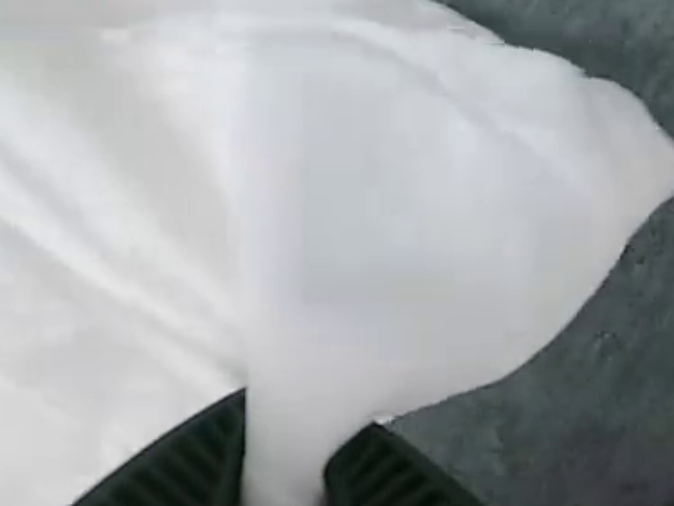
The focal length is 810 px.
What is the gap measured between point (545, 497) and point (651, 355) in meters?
0.059

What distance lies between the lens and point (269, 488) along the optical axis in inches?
4.75

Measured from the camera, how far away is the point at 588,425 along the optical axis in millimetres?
265

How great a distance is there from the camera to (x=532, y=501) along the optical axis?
0.266 m

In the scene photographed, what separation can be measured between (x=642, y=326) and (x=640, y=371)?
15 millimetres

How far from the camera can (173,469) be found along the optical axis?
108 millimetres

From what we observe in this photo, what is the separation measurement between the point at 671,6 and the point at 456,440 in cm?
14.9

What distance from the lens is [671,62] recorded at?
0.818ft

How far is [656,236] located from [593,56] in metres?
0.060

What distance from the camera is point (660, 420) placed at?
26.9cm

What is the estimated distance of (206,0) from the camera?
20.6cm

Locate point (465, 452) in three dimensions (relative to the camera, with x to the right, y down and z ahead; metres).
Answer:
(0.042, 0.065, 0.260)

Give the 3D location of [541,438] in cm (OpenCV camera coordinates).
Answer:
(6.7, 6.1, 26.3)

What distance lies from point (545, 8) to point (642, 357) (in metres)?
0.115

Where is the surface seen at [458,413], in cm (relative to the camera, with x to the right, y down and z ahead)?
(3.9, 5.1, 25.7)

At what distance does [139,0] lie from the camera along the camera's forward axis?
0.678 ft

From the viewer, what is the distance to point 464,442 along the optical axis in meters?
0.259
